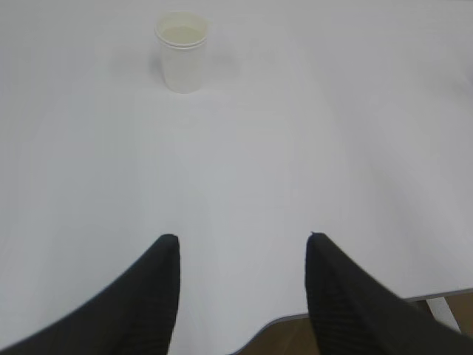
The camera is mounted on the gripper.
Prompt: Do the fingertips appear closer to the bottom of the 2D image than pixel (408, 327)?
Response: No.

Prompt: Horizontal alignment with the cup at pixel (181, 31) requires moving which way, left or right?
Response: Left!

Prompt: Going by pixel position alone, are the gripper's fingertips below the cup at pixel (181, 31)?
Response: Yes.

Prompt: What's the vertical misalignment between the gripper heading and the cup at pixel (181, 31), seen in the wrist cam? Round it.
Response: Around 0.06 m up, I think.

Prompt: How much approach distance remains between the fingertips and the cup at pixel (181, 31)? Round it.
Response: I'd say 0.42 m.

